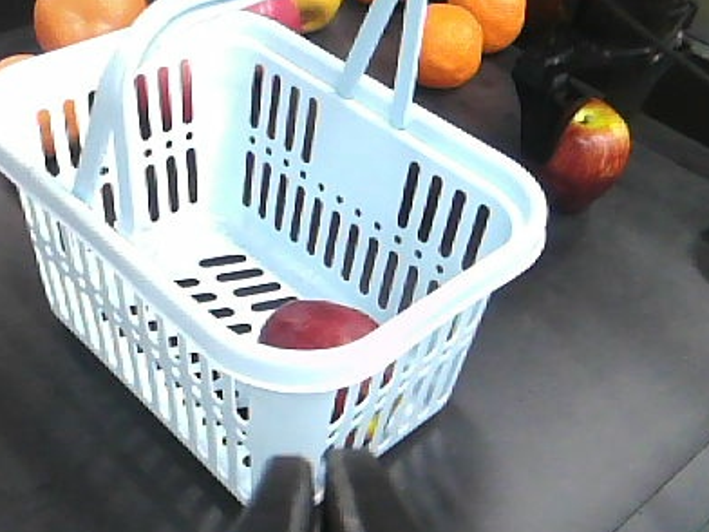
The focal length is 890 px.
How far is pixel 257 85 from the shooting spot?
1.864 feet

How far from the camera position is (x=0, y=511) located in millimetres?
441

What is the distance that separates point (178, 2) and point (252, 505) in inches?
11.01

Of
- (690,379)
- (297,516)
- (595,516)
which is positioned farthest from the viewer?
(690,379)

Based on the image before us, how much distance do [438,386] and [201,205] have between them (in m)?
0.226

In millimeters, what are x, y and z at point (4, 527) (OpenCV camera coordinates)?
(-173, 130, 434)

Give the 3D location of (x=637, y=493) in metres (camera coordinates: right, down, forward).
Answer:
(0.155, 0.125, 0.495)

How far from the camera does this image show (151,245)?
0.594 meters

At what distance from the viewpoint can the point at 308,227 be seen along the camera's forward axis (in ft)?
1.881

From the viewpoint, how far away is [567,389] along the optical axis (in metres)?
0.547

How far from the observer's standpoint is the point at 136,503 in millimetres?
453

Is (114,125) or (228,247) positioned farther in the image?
(228,247)

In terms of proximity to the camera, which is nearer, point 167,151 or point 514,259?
point 514,259

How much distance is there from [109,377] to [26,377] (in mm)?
47

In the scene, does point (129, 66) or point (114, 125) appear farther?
point (114, 125)

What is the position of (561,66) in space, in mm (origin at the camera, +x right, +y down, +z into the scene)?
(131, -126, 572)

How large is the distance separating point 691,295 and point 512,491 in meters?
0.225

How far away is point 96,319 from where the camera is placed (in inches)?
18.58

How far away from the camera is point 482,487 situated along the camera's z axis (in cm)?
48.7

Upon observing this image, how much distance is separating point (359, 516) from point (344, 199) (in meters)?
0.447

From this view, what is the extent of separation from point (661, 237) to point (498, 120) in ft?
0.589

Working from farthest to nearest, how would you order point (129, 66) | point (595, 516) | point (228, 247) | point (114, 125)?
point (228, 247), point (595, 516), point (114, 125), point (129, 66)

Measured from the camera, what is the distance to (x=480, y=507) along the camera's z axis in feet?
1.562
